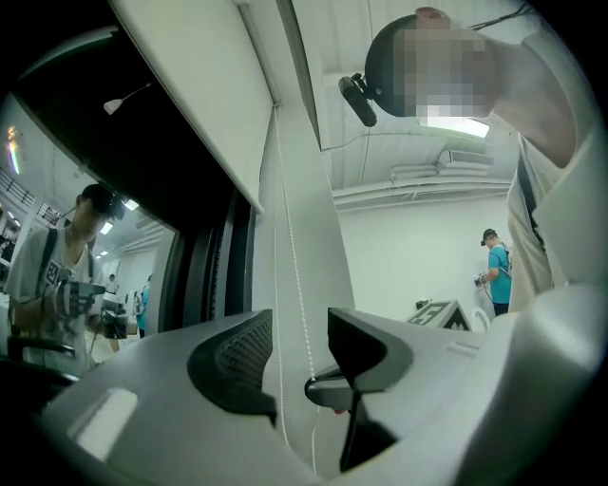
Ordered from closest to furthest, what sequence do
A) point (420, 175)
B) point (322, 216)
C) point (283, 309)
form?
point (283, 309)
point (322, 216)
point (420, 175)

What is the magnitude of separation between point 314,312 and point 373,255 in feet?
6.108

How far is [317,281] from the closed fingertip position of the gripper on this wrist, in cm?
19.7

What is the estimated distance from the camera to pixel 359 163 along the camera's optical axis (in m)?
1.723

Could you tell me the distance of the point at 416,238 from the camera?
1797 millimetres

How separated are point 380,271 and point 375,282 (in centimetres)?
17.0

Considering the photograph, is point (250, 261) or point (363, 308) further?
point (363, 308)

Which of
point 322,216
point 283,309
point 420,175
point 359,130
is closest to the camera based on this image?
point 283,309

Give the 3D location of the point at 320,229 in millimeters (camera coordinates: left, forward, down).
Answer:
(-47, 350, -32)

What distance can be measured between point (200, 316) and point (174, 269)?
6.46 inches

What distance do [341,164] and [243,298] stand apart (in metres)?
1.993

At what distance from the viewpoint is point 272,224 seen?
38.9cm

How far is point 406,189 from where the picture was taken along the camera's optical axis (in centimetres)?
169.4

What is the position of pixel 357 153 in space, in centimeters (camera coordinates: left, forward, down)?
(-70.9, 157.4, -112.6)

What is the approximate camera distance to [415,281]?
63.36 inches

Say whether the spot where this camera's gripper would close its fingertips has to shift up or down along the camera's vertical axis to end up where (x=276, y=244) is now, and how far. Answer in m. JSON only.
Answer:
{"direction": "up", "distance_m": 0.048}

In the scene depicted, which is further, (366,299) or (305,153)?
(366,299)

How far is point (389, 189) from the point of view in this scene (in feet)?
5.662

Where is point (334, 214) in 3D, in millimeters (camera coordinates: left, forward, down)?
(-85, 357, -72)

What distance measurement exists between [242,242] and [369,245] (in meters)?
1.933

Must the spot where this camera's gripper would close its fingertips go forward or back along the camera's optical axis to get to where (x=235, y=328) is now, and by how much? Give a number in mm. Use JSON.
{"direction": "back", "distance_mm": 46}

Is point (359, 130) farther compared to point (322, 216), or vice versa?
point (359, 130)

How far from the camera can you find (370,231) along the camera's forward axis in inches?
78.43

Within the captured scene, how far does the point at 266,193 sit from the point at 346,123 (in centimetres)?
147.5

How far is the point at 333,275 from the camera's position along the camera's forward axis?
0.299 m

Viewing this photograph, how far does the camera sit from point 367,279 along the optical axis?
5.820 feet

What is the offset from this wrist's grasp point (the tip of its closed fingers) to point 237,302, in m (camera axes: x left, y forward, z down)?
(0.146, 0.173, 0.078)
